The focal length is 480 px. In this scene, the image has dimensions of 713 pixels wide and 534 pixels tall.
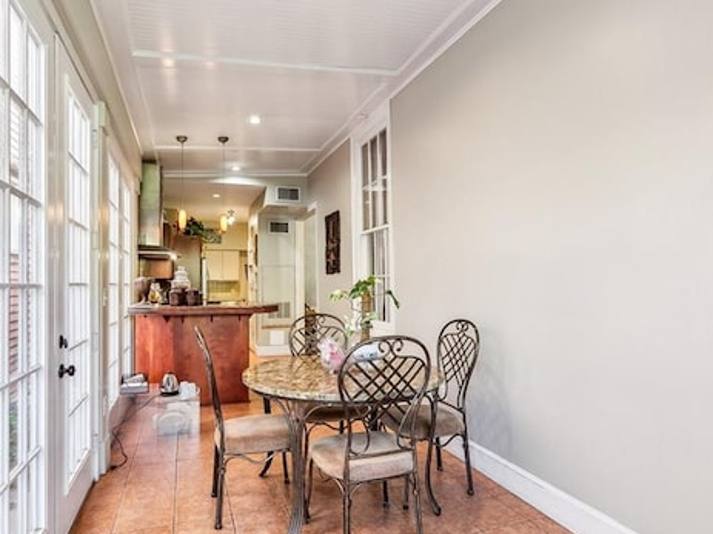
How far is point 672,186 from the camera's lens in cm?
199

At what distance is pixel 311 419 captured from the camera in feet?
9.73

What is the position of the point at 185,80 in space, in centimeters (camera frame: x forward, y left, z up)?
(397, 141, 153)

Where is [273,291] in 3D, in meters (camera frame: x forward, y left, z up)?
(8.69, 1.52, -0.45)

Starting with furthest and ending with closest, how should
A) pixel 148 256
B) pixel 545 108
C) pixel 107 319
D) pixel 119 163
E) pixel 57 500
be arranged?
pixel 148 256 > pixel 119 163 > pixel 107 319 > pixel 545 108 > pixel 57 500

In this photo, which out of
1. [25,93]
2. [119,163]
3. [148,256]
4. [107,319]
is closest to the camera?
[25,93]

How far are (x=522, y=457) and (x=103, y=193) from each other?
3171 millimetres

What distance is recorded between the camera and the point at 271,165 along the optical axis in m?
7.16

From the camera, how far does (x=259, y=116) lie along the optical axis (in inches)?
194

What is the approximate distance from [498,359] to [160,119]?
398 cm

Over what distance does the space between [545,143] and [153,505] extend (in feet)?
9.66

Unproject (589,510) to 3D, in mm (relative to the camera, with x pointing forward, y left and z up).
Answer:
(2350, -1115, -1171)

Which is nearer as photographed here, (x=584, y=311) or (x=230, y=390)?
(x=584, y=311)

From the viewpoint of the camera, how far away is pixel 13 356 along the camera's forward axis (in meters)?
1.65

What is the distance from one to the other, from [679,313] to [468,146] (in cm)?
175

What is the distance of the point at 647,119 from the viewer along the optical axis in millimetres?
2095

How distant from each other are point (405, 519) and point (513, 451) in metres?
0.79

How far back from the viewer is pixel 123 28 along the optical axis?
3096 millimetres

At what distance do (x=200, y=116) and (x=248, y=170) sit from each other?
2.55 metres

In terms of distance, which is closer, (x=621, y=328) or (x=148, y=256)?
(x=621, y=328)

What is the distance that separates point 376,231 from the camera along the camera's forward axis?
5007 mm

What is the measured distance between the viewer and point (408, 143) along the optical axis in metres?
4.12

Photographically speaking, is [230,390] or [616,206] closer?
[616,206]
